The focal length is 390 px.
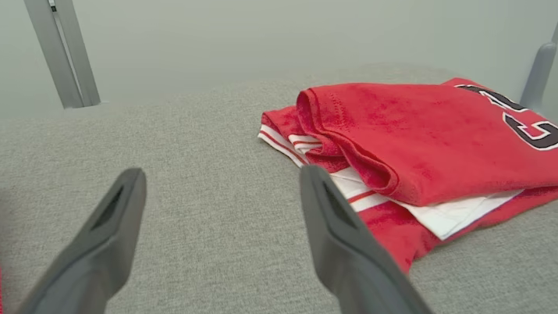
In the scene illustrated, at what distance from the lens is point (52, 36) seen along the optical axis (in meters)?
0.62

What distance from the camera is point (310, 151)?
292 millimetres

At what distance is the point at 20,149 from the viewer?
32.6cm

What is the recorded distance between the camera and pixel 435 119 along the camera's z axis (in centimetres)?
31.0

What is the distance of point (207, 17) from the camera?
68.5 cm

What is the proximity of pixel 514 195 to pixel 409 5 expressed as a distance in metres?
0.60

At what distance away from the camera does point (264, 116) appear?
0.34 meters

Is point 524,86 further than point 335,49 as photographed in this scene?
Yes

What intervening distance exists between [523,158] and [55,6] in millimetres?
677

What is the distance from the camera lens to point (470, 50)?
0.88 meters

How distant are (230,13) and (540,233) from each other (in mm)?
580

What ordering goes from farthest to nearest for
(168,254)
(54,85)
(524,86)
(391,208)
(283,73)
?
1. (524,86)
2. (283,73)
3. (54,85)
4. (391,208)
5. (168,254)

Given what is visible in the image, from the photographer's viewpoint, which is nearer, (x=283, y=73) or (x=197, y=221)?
(x=197, y=221)

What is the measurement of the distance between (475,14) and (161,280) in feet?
2.77

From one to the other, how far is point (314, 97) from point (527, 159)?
5.93 inches

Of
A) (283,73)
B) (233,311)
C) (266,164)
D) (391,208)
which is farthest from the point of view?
(283,73)

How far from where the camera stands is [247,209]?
0.871 ft

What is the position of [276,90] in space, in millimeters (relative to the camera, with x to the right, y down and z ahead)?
(-3, -76, 443)

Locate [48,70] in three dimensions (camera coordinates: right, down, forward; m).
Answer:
(-0.423, -0.160, 0.649)

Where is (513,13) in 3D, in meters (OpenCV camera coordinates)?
(0.470, -0.291, 0.855)

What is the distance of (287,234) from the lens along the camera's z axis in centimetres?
25.0

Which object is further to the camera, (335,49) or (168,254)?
(335,49)

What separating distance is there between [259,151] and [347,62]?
546 millimetres
